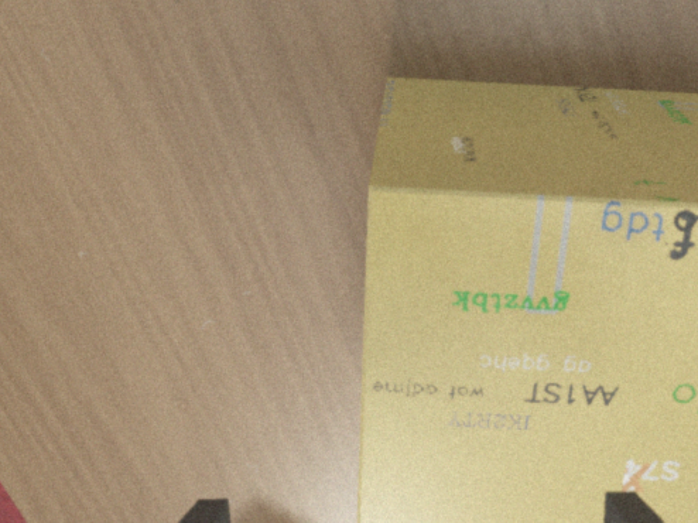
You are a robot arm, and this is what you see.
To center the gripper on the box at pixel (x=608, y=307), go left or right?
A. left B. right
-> B.
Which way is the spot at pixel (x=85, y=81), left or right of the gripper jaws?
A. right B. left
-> B.
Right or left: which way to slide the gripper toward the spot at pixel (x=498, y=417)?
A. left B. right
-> B.
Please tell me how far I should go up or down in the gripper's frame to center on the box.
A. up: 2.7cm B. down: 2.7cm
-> A.
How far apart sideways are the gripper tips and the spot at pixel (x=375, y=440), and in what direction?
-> left: 0.9cm
